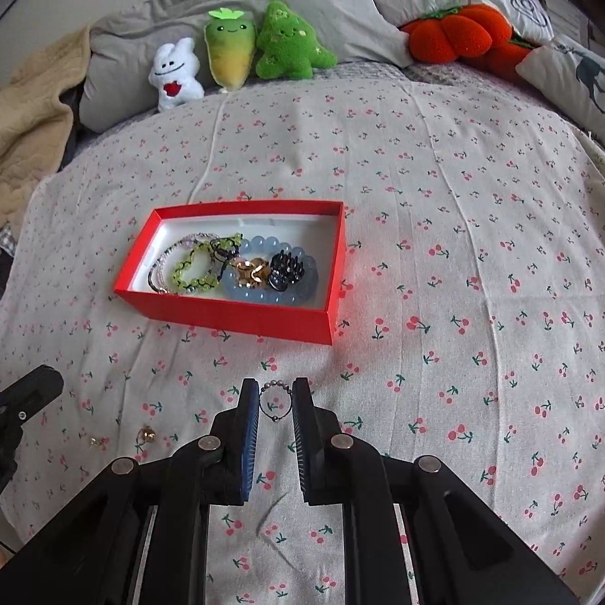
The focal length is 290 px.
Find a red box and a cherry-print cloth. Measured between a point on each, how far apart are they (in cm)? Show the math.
Red box: pixel (302, 324), depth ~ 18.6 cm
Cherry-print cloth: pixel (495, 328), depth ~ 17.2 cm
Difference across the image ~ 15.1 cm
Depth difference = 18.6 - 17.2 = 1.4 cm
Straight-line distance = sqrt(difference across the image**2 + depth difference**2) = sqrt(15.1**2 + 1.4**2) = 15.2 cm
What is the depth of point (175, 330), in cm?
24.9
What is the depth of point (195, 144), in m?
0.363
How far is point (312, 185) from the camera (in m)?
0.278
